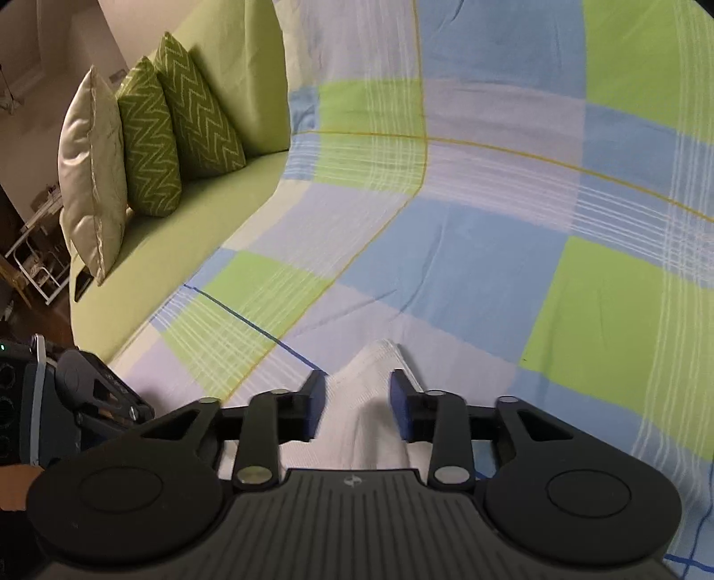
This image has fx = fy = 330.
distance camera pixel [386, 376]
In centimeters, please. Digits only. 22.0
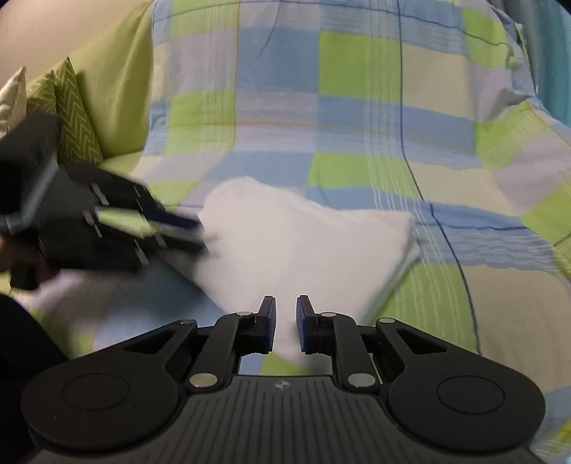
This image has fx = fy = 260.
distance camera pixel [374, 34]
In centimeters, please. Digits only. 39.1
